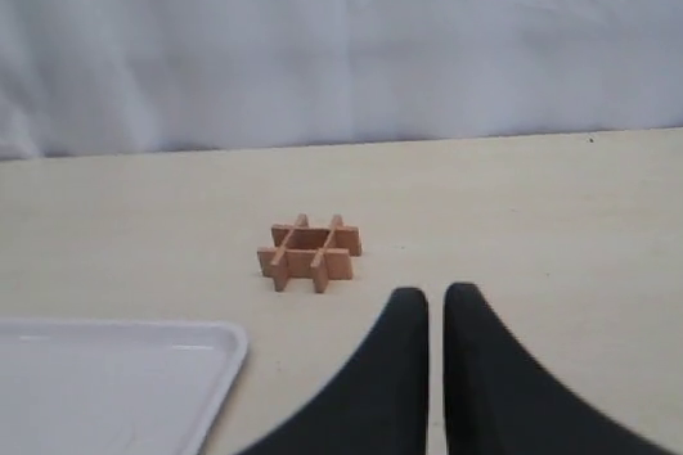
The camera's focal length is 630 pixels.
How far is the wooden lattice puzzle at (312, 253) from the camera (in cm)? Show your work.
Actual span ≈ 8.3 cm
Edges: (257, 253), (360, 253)
Apparent span = 360 - 257 = 103 px
Depth = focal length * actual span / apparent span = 630 * 8.3 / 103 = 50.8 cm
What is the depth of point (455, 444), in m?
0.099
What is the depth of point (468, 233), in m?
0.541
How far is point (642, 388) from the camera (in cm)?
37.6
